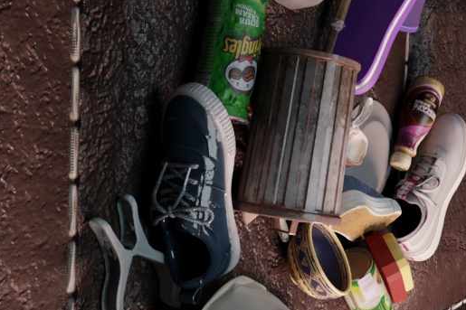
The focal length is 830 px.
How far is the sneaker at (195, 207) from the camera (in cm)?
90.1
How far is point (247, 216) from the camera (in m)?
1.081
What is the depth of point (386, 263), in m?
1.290
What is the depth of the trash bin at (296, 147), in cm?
99.0
